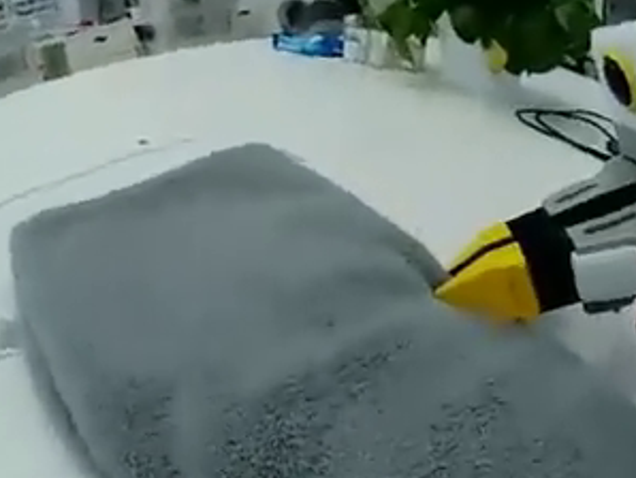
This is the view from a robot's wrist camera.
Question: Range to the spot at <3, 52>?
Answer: 196.0 centimetres

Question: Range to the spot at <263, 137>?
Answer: 40.0 centimetres

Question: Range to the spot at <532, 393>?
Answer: 14.6 centimetres

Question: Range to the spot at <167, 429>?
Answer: 12.0 centimetres

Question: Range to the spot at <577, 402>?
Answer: 14.3 centimetres

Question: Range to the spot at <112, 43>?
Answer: 227.3 centimetres

